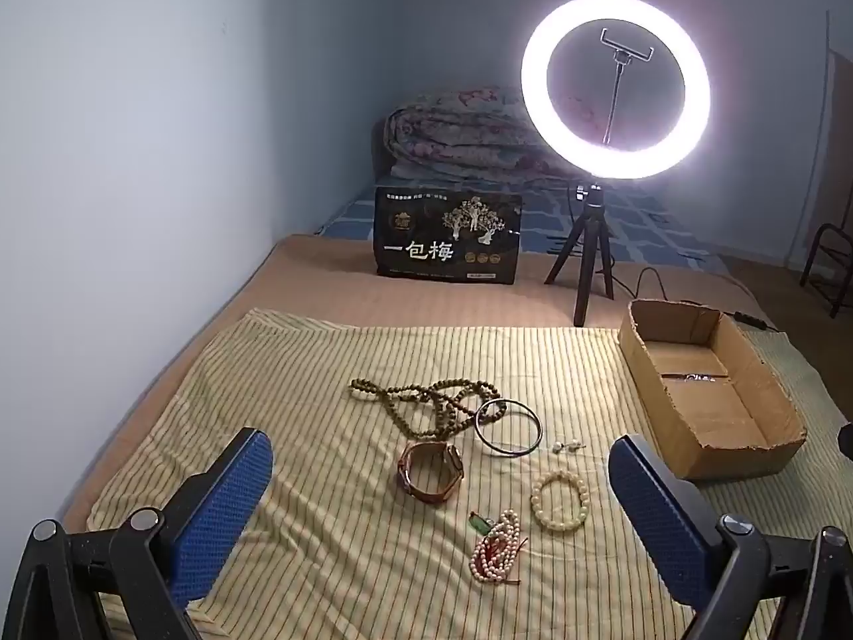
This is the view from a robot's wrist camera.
<question>Along the camera's depth axis, is the striped cloth near column 344, row 574 closer or farther than the black snack bag near column 429, row 233?</question>
<answer>closer</answer>
<question>Which way, right or left, should the tripod near column 591, row 224 be shifted to be centred horizontally in the image?</question>
<answer>left</answer>
<question>Where the striped cloth near column 344, row 574 is the reference, is the tripod near column 591, row 224 right or left of it in the photo?</question>
<answer>right</answer>
<question>I'm trying to figure out the layout here. Is the tripod near column 591, row 224 on the left or the right of the brown watch near column 426, row 449 in the photo?</question>
<answer>right</answer>
<question>I need the tripod near column 591, row 224 at the black snack bag near column 429, row 233. Do I move it left or right in the picture?</question>
<answer>left</answer>
<question>When the tripod near column 591, row 224 is moved over to the striped cloth near column 344, row 574, does it end up farther from the camera or closer to it?</question>
<answer>closer</answer>
<question>With fingers that open to 0.06 meters, is the black snack bag near column 429, row 233 too wide for the gripper to close around it? Answer yes or no.</question>
<answer>yes</answer>
<question>Relative to where the black snack bag near column 429, row 233 is, is the brown watch near column 426, row 449 farther from the lens or closer to it?</question>
<answer>closer</answer>
